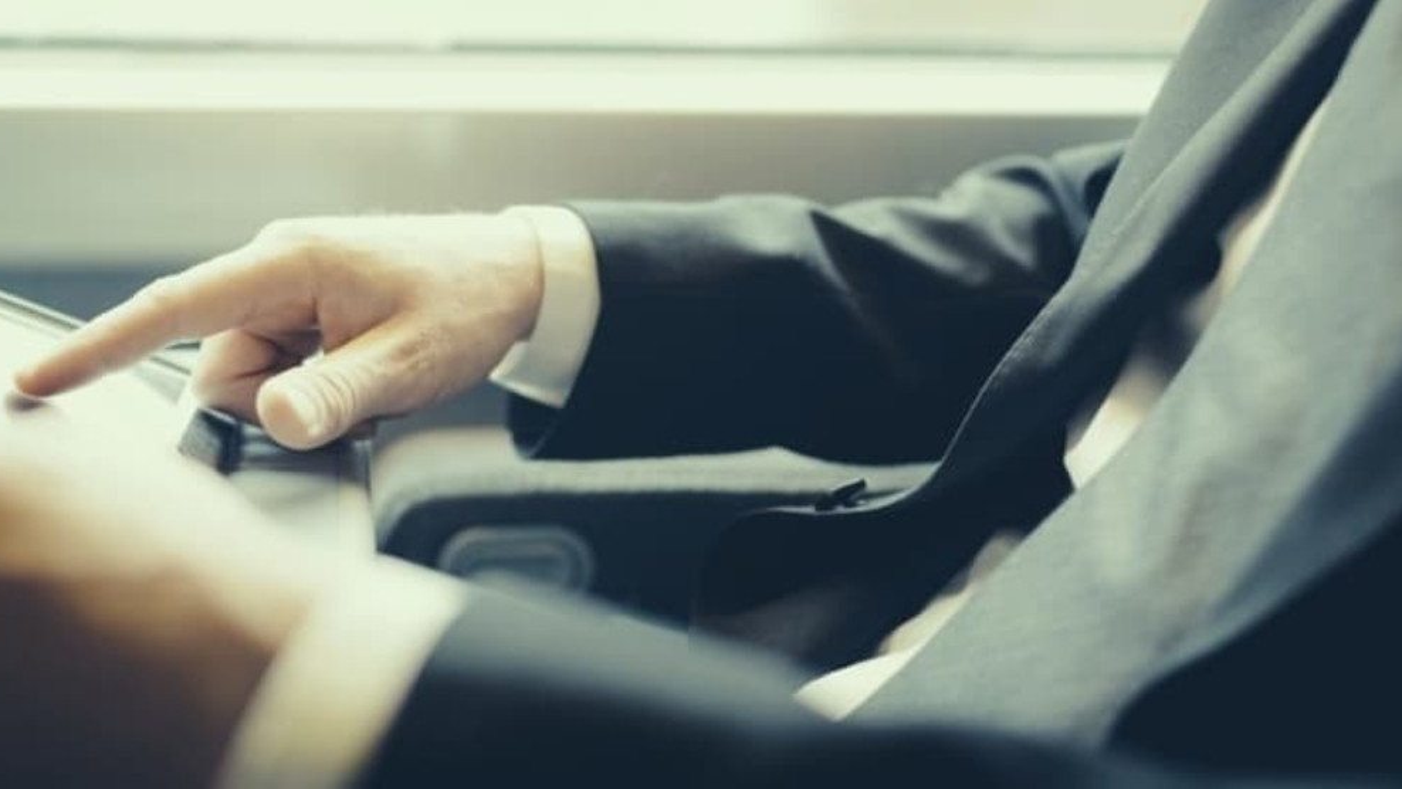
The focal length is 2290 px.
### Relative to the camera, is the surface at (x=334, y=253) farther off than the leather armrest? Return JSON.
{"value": false}

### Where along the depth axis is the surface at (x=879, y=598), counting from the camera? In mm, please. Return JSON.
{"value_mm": 765}

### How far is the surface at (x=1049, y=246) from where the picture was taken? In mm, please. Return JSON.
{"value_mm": 824}

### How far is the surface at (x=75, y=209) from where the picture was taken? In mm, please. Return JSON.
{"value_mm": 892}

